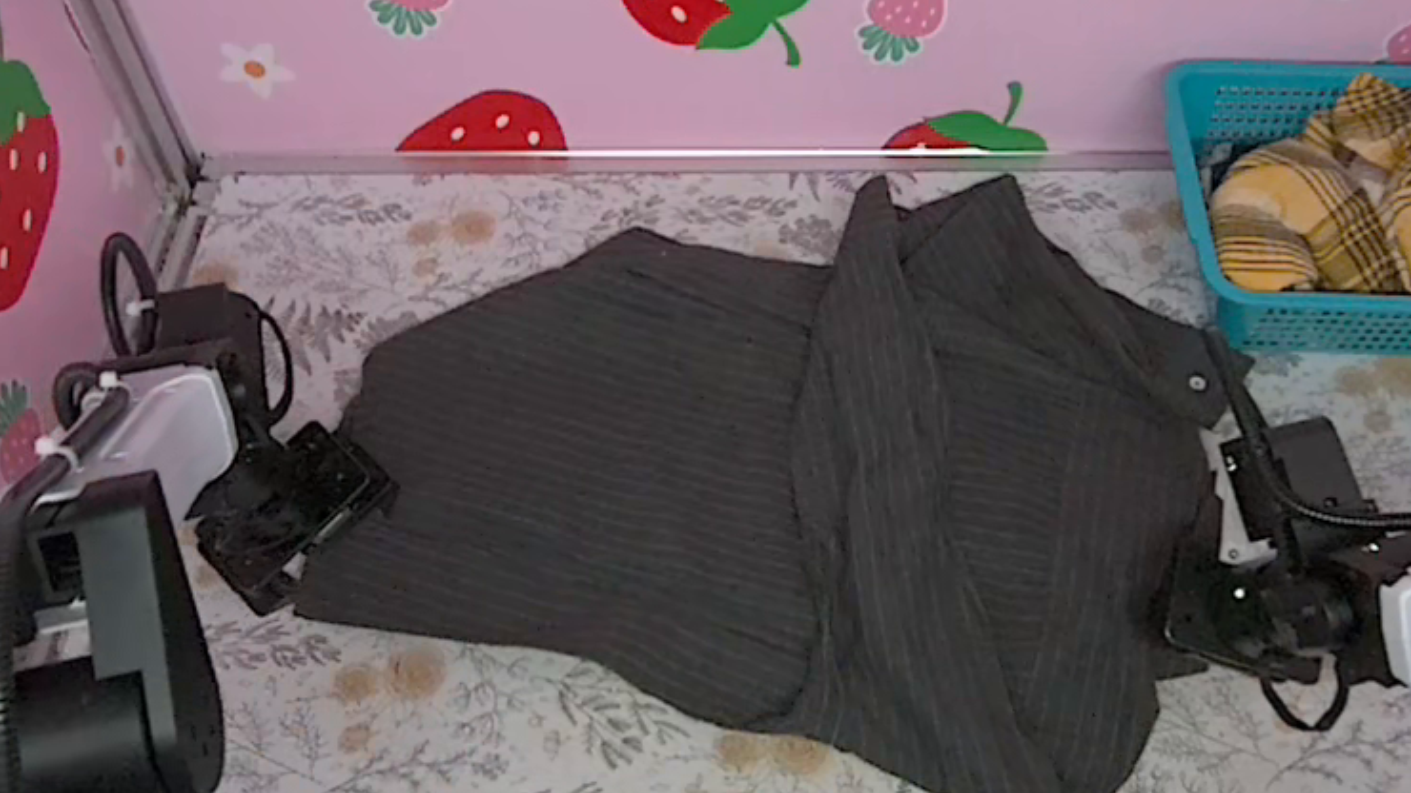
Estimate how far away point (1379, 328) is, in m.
1.059
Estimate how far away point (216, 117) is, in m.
1.231
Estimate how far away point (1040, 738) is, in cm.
89.2
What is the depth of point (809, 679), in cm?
92.0
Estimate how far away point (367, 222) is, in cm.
119.5
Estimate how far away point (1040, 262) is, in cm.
108.7
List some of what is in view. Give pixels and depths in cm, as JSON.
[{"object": "teal plastic basket", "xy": [1215, 103], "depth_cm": 118.1}, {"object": "yellow plaid shirt", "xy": [1350, 203], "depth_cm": 106.5}]
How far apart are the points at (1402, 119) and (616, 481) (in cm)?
70.1
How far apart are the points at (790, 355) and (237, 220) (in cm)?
50.1
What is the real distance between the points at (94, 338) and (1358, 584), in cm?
76.5
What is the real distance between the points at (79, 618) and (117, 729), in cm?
4.3
